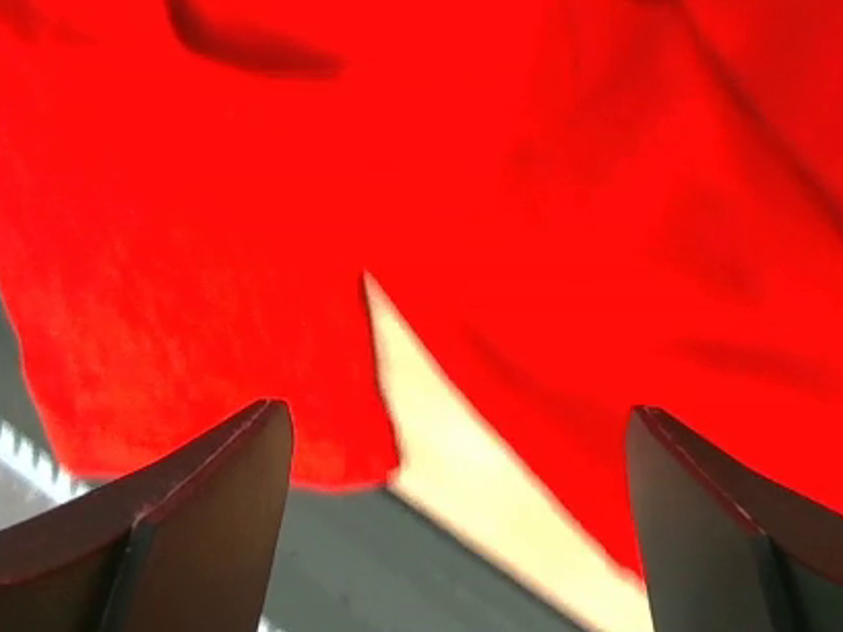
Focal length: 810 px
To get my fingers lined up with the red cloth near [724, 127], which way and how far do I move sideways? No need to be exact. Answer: right: 2 inches
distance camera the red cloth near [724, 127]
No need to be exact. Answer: 7 inches
